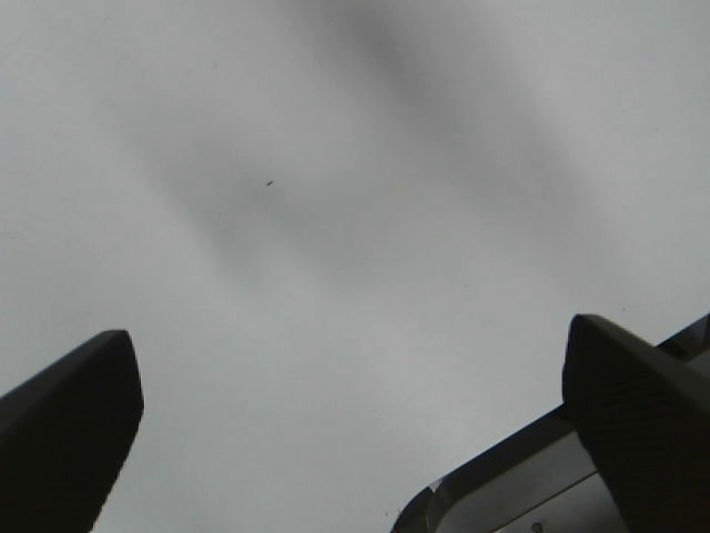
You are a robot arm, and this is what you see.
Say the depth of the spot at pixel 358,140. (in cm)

23.9 cm

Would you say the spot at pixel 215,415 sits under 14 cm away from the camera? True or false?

False

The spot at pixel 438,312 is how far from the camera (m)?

0.251 m

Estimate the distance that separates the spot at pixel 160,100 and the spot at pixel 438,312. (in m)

0.154 m

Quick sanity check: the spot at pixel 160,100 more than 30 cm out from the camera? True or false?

False

